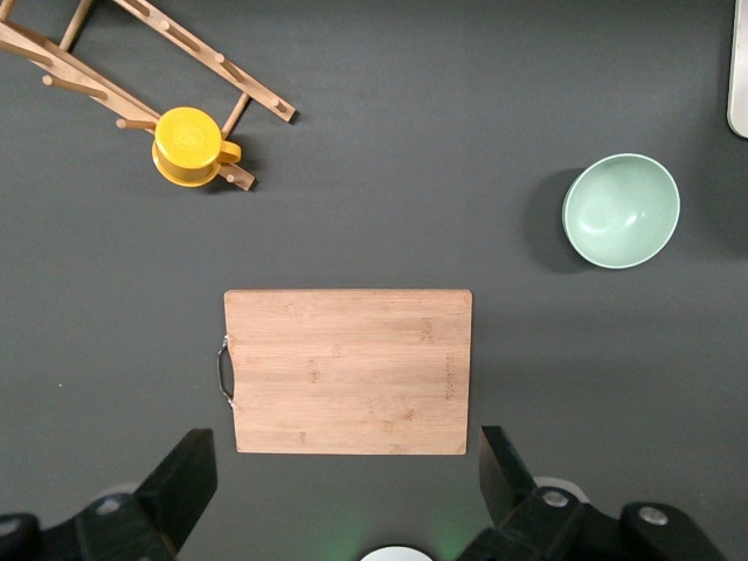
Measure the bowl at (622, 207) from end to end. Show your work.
Actual size ≈ 13.2 cm
Edge pixels: (583, 172), (661, 250)
Size in the image = √((661 - 583)² + (250 - 172)²) = 110 px
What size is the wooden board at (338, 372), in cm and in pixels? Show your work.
Actual size ≈ 32.4 cm
Edge pixels: (234, 372), (468, 372)
Size in the image = 468 - 234 = 234 px
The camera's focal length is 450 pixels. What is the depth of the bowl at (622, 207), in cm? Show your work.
Depth = focal length · actual size / size in the image = 450 · 13.2 / 110 = 54.0 cm
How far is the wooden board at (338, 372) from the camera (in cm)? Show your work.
Depth = focal length · actual size / size in the image = 450 · 32.4 / 234 = 62.3 cm
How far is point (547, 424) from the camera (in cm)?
64.6
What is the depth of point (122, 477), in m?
0.681
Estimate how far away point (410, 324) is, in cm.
60.9
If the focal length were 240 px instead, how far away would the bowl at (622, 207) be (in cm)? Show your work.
Depth = focal length · actual size / size in the image = 240 · 13.2 / 110 = 28.8 cm
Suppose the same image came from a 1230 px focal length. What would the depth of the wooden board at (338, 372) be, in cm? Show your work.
Depth = focal length · actual size / size in the image = 1230 · 32.4 / 234 = 170.3 cm
